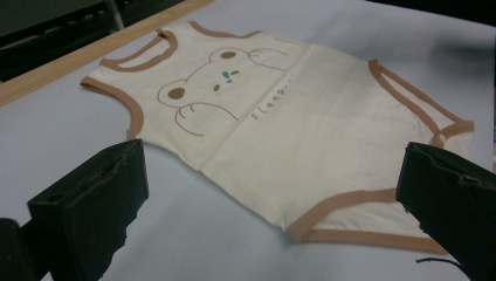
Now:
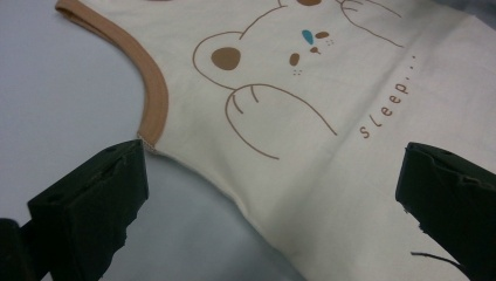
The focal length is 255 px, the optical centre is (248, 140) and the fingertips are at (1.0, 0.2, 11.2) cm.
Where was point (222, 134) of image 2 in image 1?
[173, 128]
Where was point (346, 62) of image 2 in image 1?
[248, 84]
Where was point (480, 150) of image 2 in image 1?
[325, 115]
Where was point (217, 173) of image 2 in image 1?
[169, 145]
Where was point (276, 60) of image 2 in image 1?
[205, 89]
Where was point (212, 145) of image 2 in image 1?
[167, 134]
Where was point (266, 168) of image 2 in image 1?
[196, 139]
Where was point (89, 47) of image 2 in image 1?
[99, 100]
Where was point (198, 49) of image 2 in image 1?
[160, 91]
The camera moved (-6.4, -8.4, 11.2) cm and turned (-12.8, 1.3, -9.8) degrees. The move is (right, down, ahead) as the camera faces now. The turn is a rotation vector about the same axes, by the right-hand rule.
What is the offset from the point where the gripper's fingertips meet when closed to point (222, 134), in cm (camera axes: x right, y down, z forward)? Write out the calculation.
Match in image 1: (173, 128)
Lens distortion: small
With the camera's turn undone = (173, 128) rotated by (12.8, -1.3, 9.8) degrees = (172, 55)
Parallax in y = 55 − 134 = -79 px
Pixels from centre = 55 − 140 = -85 px
Depth = (focal length × move down − pixels from centre × move ahead) ÷ parallax = (255 × (-8.4) − (-85) × 11.2) ÷ (-79) = (-2142 − (-952)) ÷ (-79) = -1190 ÷ (-79) = 15.1 cm
Right of the camera = (x − centre x) × depth ÷ focal length = (222 − 248) × 15.1 ÷ 255 = -1.5 cm
Down from the camera = (y − centre y) × depth ÷ focal length = (134 − 140) × 15.1 ÷ 255 = -0.4 cm
From the fingertips = (right, down, depth) − fingertips = (-1.5, -0.4, 15.1) − (1.0, 0.2, 11.2) = (-2.5, -0.6, 3.9) cm
Would closing now pinch that exact spot? no
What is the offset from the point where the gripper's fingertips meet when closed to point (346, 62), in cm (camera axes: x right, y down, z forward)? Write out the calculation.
Match in image 1: (248, 84)
Lens distortion: small
With the camera's turn undone = (248, 84) rotated by (12.8, -1.3, 9.8) degrees = (257, 21)
Parallax in x = 257 − 346 = -89 px
Pixels from centre = 257 − 248 = 9 px
Depth = (focal length × move right − pixels from centre × move ahead) ÷ parallax = (255 × (-6.4) − 9 × 11.2) ÷ (-89) = (-1632 − 100.8) ÷ (-89) = -1732.8 ÷ (-89) = 19.5 cm
Right of the camera ≈ 7.6 cm
Down from the camera ≈ -6.0 cm
From the fingertips = (right, down, depth) − fingertips = (7.6, -6.0, 19.5) − (1.0, 0.2, 11.2) = (6.6, -6.2, 8.3) cm
Would closing now pinch that exact spot? no
